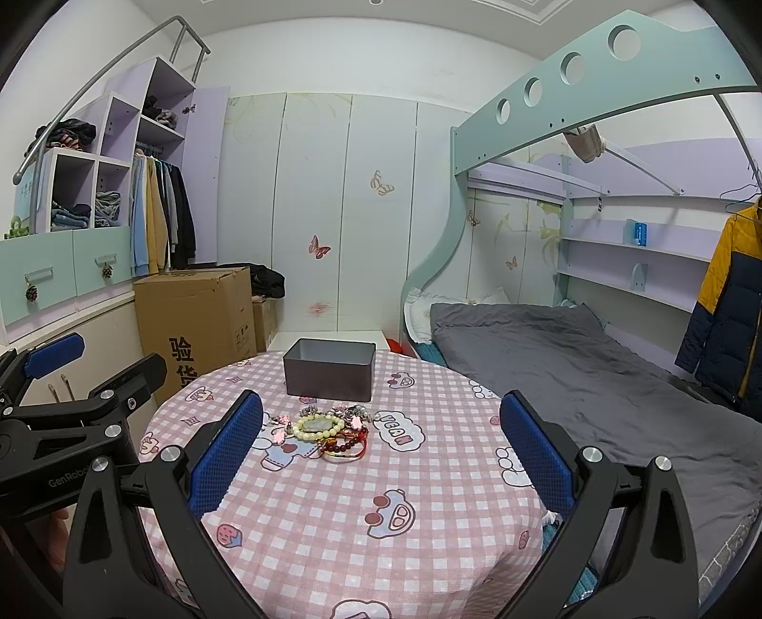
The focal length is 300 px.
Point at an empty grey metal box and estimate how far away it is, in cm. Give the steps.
Location: (330, 368)
Opposite edges: (283, 366), (374, 373)
Size in pixels = sqrt((374 - 283)**2 + (373 - 366)**2) = 91 px
Physical size ~ 14.4 cm
Depth = focal length * physical size / size in pixels = 300 * 14.4 / 91 = 47.5 cm
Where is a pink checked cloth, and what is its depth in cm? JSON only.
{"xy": [362, 495], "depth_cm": 26.5}
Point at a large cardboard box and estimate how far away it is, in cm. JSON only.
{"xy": [191, 317], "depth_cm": 91.5}
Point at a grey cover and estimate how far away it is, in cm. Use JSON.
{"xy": [596, 372], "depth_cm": 89.9}
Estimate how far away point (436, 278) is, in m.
1.731
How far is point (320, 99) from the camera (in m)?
1.384
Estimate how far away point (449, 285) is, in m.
1.754
